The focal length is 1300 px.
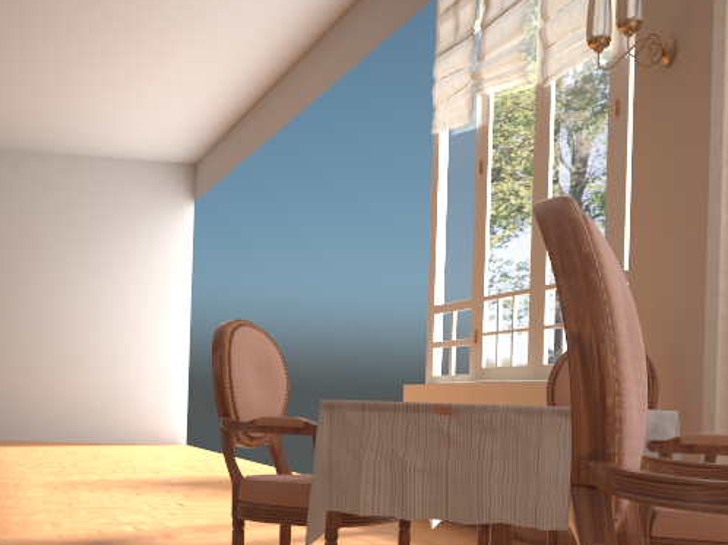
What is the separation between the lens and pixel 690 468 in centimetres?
174

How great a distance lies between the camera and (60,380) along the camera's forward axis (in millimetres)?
17729

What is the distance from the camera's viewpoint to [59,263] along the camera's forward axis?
17.9 m

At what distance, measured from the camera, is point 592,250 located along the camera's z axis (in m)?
1.46

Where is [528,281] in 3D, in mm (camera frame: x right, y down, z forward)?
(879, 52, 7023)

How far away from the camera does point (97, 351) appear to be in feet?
58.8

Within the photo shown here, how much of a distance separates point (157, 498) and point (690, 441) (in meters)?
5.68

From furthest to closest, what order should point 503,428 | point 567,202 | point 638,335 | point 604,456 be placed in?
point 503,428, point 638,335, point 567,202, point 604,456

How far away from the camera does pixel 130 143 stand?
17.2m

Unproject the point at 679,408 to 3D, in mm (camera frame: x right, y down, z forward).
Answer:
(1082, 470, 4496)

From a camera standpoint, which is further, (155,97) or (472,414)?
(155,97)

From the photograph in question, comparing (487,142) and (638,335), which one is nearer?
(638,335)

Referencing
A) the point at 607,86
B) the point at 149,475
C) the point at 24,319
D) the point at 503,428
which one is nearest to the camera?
the point at 503,428

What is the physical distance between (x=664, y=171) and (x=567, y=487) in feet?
6.06

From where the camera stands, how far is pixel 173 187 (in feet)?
60.5

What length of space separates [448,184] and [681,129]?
3.73m

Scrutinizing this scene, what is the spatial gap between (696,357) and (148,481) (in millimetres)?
6456

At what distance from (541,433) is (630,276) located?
1.78 metres

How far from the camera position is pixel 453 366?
801 centimetres

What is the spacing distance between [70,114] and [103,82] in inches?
69.4

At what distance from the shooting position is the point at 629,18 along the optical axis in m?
4.54

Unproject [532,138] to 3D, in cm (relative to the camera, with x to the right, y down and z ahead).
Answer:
(90, -71, 710)

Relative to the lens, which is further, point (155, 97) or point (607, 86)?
point (155, 97)
